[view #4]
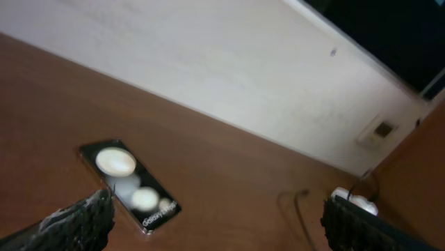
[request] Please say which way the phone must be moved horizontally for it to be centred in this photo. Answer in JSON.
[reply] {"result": "right"}
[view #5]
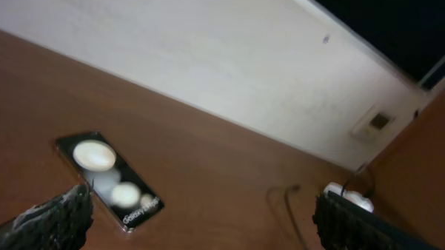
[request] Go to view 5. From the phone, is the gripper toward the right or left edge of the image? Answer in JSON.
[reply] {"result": "right"}
